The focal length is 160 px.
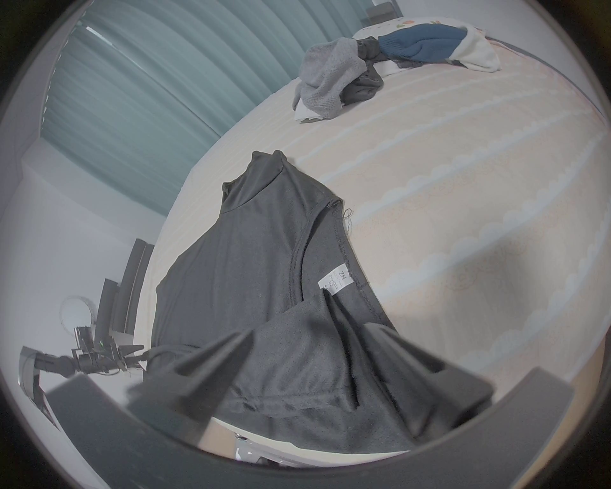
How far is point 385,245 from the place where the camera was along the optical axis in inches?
5.34

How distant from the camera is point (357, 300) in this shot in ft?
0.422

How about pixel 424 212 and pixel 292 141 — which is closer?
pixel 424 212

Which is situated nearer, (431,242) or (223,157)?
(431,242)

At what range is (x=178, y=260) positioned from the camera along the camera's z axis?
37.0cm

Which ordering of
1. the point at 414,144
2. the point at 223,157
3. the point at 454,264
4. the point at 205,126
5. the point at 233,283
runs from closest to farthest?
1. the point at 454,264
2. the point at 414,144
3. the point at 233,283
4. the point at 223,157
5. the point at 205,126

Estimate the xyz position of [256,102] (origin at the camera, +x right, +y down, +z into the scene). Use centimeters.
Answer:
(-41.4, -121.6, 110.6)

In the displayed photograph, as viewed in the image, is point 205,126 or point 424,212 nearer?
point 424,212

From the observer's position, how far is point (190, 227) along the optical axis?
1.495 ft

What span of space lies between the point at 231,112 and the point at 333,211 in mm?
1645

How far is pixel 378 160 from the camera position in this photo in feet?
0.576

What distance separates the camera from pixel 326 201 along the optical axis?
0.176 m

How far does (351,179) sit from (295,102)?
1.226 ft

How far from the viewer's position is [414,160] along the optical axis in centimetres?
14.8

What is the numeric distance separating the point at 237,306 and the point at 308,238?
126 millimetres

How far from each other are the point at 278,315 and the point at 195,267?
0.831ft

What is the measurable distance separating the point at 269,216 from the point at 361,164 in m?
0.141

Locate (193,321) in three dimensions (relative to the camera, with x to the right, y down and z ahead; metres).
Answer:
(-0.197, 0.136, 0.241)

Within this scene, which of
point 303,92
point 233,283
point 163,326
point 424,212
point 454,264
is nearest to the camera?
point 454,264

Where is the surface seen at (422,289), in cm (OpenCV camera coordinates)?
(8.8, 3.3, 10.6)

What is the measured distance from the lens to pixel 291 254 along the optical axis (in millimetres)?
181

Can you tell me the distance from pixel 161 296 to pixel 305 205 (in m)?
0.504

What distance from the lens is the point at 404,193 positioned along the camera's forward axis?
14.3 centimetres
